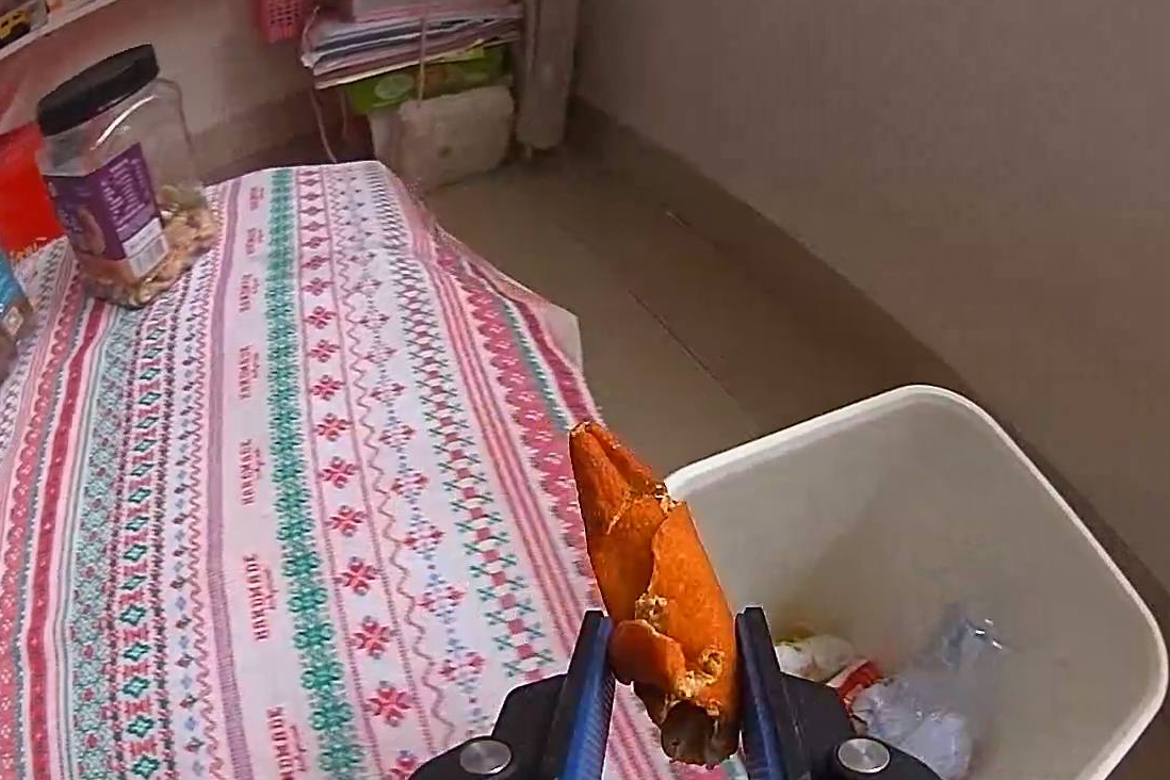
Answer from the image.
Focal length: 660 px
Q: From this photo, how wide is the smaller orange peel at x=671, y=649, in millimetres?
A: 22 millimetres
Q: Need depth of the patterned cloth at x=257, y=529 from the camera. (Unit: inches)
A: 10 inches
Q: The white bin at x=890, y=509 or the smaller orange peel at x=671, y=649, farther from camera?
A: The white bin
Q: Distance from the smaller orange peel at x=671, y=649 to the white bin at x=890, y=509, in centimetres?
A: 34 centimetres
